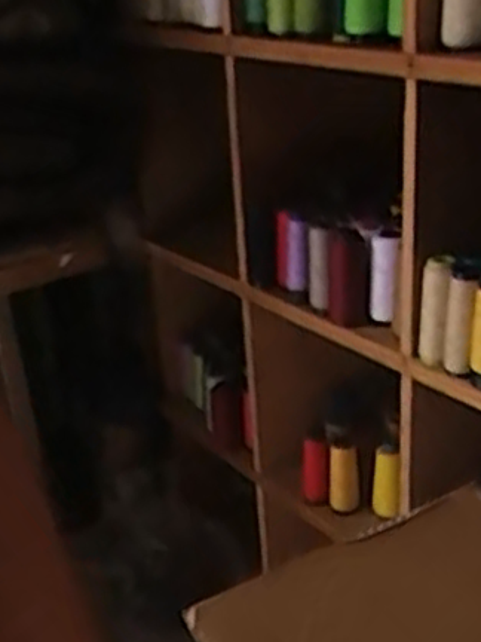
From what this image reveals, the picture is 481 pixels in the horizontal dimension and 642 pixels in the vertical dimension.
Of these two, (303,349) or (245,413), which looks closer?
(303,349)

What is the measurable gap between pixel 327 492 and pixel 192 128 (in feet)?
1.781

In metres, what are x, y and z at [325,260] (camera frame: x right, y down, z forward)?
(0.104, -0.071, 1.135)

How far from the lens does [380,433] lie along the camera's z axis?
1267 mm

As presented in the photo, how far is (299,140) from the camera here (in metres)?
1.124

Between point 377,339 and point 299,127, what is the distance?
264 millimetres

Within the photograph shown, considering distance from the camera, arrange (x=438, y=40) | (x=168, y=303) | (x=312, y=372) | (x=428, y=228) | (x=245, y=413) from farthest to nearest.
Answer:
(x=168, y=303) > (x=245, y=413) > (x=312, y=372) > (x=428, y=228) > (x=438, y=40)

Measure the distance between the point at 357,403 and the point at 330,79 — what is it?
1.470ft

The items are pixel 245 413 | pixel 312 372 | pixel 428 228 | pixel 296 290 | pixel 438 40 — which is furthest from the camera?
pixel 245 413

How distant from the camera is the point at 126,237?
1.601 meters

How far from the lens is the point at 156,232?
1487 millimetres

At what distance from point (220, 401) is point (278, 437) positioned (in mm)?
160

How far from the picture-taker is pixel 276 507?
1381 mm

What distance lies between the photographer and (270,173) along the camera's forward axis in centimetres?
118.1

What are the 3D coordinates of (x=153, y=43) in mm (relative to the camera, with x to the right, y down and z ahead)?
(-121, -384, 1367)

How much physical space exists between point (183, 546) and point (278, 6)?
94.0cm

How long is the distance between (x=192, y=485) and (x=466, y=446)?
64.3 centimetres

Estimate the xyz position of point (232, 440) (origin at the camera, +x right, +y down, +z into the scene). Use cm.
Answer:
(-1.3, 19.1, 146.9)

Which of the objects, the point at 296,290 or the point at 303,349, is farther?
the point at 303,349

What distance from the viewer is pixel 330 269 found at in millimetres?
1134

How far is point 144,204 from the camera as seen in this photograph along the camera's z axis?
4.989 feet

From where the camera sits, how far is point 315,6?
1.045 metres

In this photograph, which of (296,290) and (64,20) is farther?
(64,20)
